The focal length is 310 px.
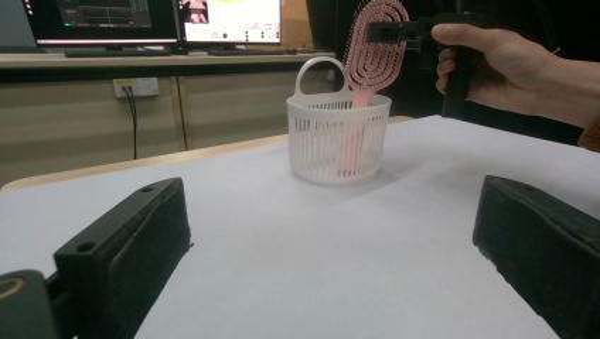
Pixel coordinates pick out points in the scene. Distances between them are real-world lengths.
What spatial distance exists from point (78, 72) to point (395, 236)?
1355 millimetres

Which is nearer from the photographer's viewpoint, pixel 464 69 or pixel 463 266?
pixel 463 266

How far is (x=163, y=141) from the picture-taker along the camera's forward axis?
56.59 inches

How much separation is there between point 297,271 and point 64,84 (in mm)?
1356

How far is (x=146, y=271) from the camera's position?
71 millimetres

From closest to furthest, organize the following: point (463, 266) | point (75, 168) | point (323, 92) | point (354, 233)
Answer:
point (463, 266) < point (354, 233) < point (75, 168) < point (323, 92)

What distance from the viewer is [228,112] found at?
158.3 cm

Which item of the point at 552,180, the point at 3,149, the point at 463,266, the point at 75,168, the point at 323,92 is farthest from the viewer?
the point at 323,92

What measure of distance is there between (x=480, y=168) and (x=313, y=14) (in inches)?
79.32

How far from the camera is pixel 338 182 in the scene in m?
0.37

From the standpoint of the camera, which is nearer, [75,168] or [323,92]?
[75,168]

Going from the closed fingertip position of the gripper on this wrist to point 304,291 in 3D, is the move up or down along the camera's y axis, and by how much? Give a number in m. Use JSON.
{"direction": "down", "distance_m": 0.079}

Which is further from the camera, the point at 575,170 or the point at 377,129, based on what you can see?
the point at 575,170

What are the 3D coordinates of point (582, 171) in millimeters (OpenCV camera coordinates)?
(396, 2, 429)

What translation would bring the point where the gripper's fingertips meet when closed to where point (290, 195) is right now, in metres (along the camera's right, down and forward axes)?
(-0.021, 0.021, 0.233)

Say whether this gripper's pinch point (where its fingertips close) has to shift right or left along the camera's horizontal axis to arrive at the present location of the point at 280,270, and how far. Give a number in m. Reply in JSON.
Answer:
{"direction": "left", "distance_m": 0.025}

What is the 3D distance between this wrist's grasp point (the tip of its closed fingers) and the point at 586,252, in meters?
0.07

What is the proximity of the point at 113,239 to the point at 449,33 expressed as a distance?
0.35 meters

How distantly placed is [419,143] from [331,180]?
0.23 metres

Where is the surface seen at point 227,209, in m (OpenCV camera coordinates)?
(-0.075, 0.041, 0.314)

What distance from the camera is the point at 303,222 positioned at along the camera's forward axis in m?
0.30

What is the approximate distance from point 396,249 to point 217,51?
1.66m

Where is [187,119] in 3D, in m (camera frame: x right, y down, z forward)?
(-0.551, -0.246, 1.489)

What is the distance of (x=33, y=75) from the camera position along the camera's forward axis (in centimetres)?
110.3

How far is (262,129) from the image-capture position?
171.6 centimetres

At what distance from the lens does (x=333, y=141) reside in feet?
1.12

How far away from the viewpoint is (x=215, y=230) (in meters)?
0.28
